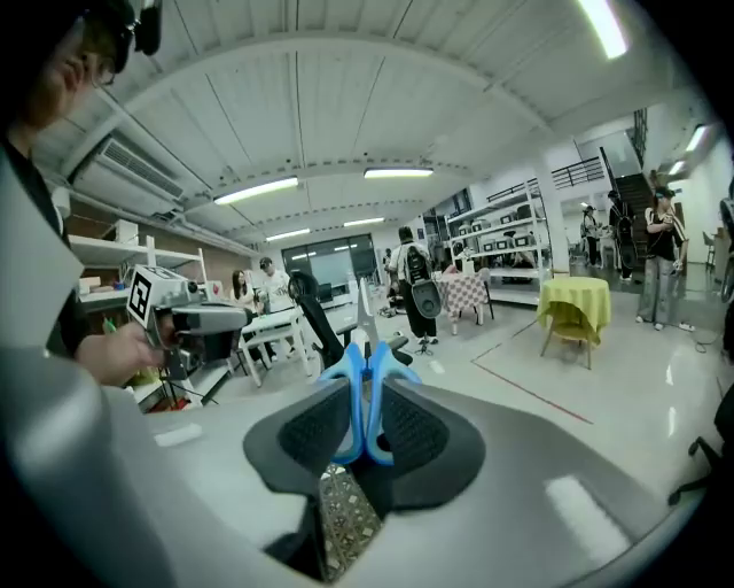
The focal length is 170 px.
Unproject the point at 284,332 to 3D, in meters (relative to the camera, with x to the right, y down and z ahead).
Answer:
(-1.049, 0.489, 2.086)

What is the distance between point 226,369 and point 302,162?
334.3cm

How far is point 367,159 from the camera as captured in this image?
2.40 m

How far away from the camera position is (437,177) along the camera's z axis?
3.25 meters

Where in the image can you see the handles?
[357,396]

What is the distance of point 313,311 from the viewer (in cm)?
84.0

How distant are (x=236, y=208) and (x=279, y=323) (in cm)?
267.7

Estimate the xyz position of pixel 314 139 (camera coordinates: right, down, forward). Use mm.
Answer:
(-660, -1987, 1731)

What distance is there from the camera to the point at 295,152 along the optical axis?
1863mm

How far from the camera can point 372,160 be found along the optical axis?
8.065 ft

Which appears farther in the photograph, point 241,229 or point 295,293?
point 241,229

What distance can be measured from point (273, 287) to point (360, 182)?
2.56 metres

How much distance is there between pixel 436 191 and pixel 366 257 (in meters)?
2.75

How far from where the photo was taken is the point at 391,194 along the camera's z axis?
12.866 ft

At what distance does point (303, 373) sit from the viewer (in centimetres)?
213.2

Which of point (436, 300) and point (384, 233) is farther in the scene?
point (384, 233)

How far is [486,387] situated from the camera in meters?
1.18

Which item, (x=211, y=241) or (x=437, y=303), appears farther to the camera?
(x=211, y=241)
